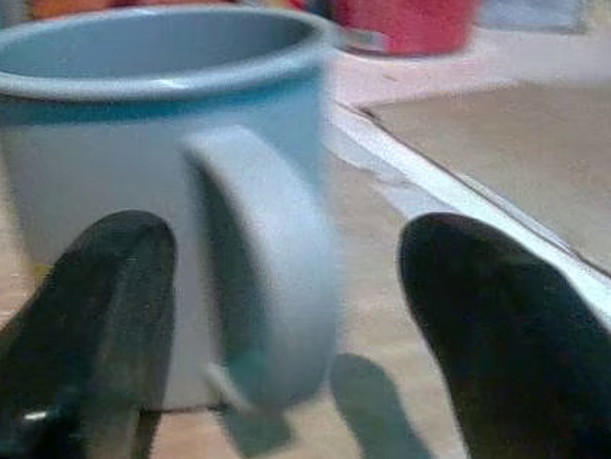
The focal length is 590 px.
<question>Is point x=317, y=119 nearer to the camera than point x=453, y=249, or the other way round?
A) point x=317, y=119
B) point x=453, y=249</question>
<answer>B) point x=453, y=249</answer>
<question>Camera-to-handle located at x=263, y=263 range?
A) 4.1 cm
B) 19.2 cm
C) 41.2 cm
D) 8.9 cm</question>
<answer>D) 8.9 cm</answer>
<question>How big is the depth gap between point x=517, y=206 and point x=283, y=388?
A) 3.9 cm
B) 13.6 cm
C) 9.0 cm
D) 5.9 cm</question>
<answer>B) 13.6 cm</answer>
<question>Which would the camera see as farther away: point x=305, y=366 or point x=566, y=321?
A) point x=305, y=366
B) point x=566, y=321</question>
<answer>A) point x=305, y=366</answer>
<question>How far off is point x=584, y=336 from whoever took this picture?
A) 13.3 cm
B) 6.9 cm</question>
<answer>B) 6.9 cm</answer>
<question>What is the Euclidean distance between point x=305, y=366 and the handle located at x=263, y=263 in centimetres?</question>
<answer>1.8 cm</answer>
